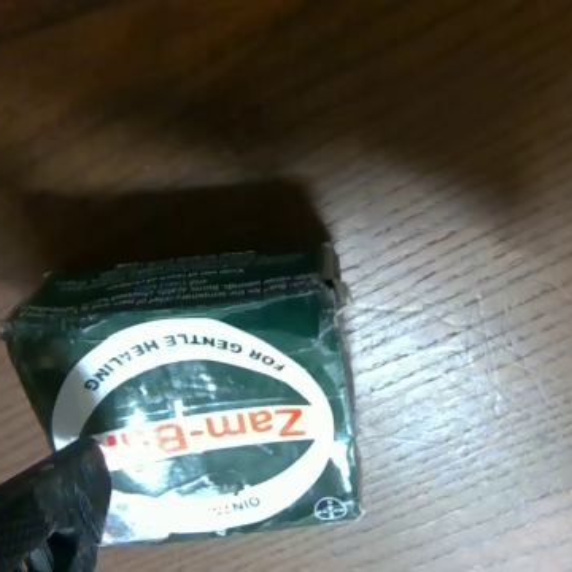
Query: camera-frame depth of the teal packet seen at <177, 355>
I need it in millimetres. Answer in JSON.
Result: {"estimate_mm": 98}
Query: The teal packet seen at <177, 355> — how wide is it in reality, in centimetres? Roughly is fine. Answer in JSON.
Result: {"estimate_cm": 6}
